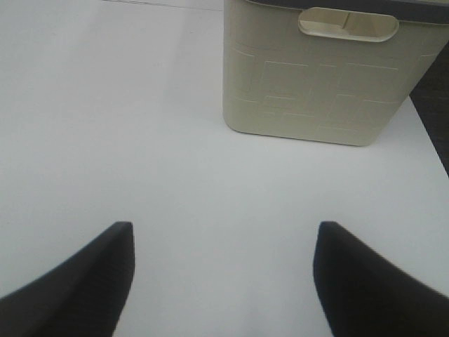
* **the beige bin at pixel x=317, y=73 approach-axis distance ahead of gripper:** 27 cm
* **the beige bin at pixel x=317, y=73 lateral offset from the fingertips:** 10 cm right
